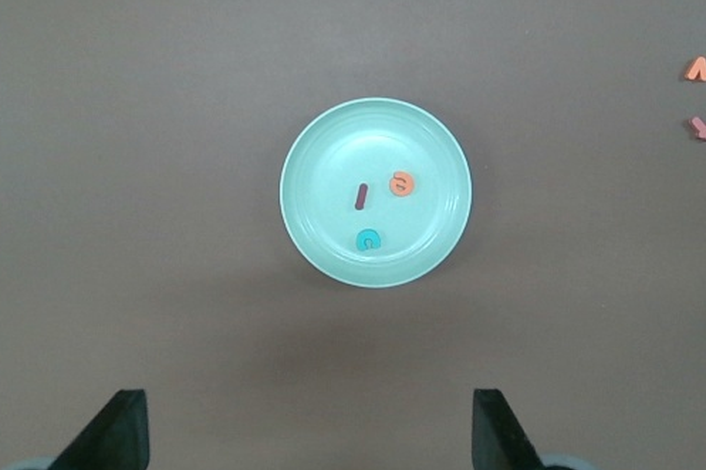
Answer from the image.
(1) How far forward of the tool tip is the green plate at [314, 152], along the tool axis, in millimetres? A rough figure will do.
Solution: 423
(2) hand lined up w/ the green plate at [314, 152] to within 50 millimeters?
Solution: no
